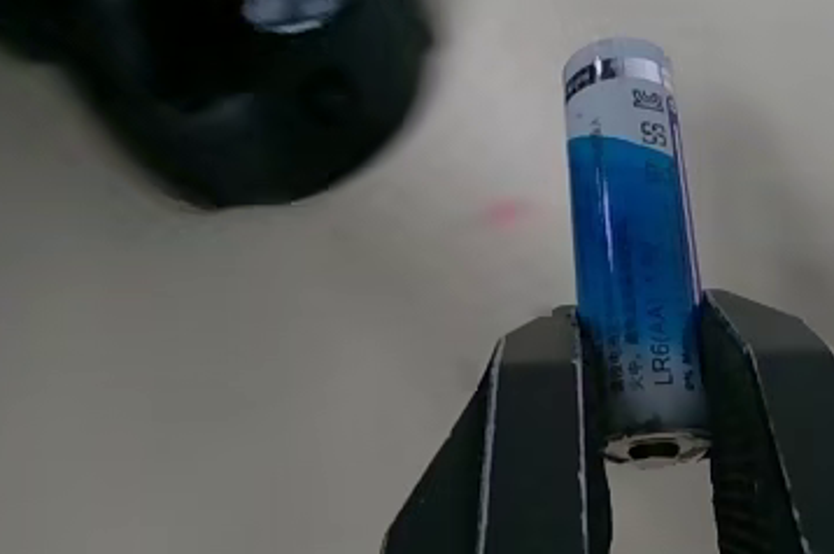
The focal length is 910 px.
In this image, the depth of the battery is roughly 10 cm.
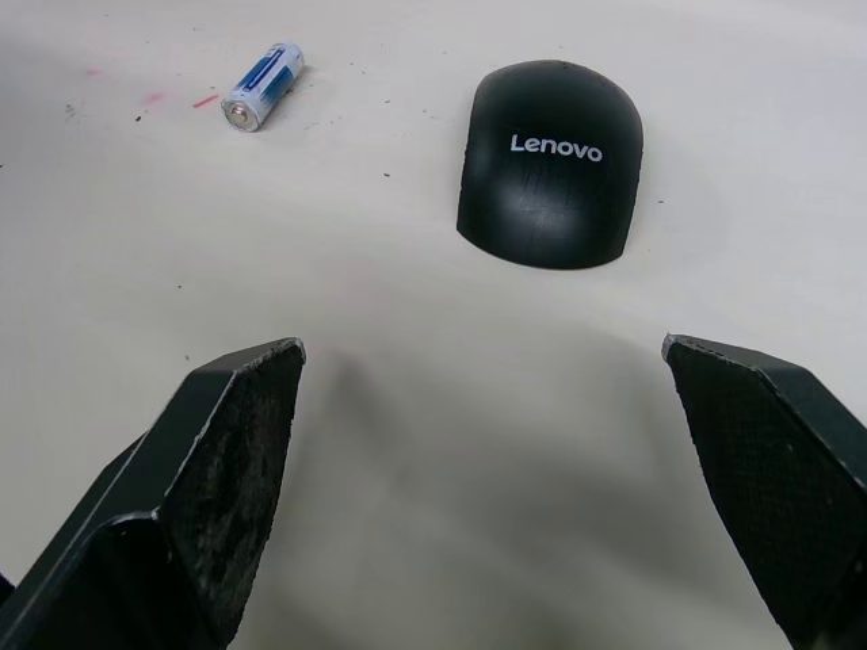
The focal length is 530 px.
In this image, the depth of the glossy black mouse cover is roughly 14 cm.
